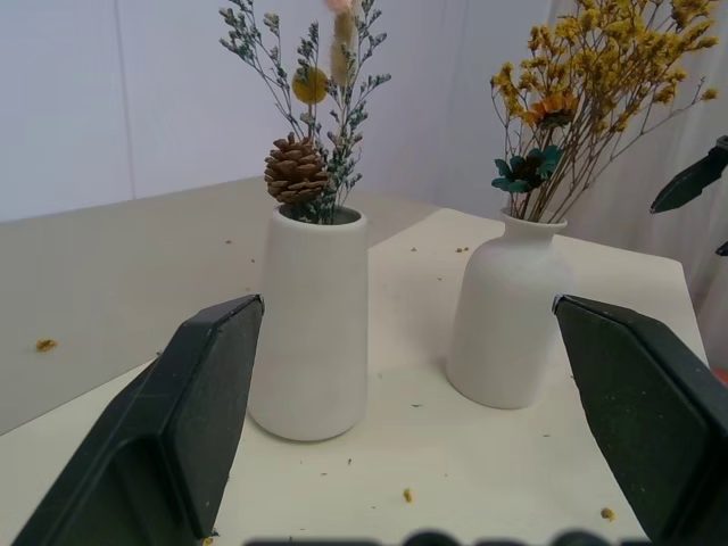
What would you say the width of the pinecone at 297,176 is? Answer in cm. Roughly 3.2 centimeters
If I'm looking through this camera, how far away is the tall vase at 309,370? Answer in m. Roughly 0.255 meters
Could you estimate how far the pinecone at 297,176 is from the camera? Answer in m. Roughly 0.243 meters
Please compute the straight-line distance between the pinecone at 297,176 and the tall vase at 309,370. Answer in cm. Roughly 10.8 centimeters
